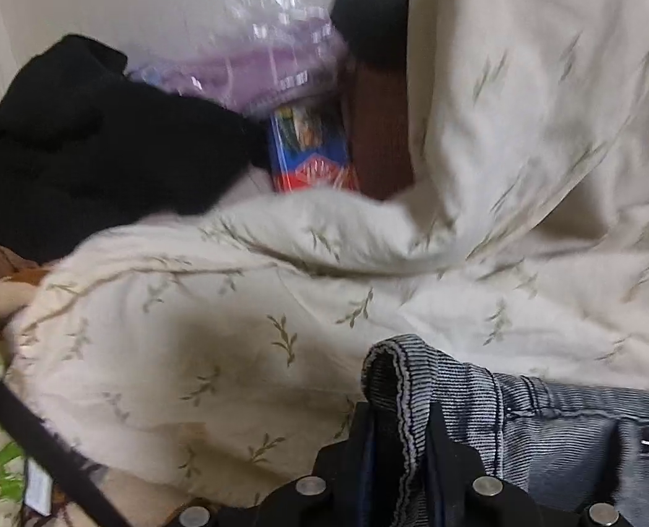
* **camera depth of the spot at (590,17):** 10.8 centimeters
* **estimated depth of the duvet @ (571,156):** 14.8 centimeters
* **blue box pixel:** (312,149)
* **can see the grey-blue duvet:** 0
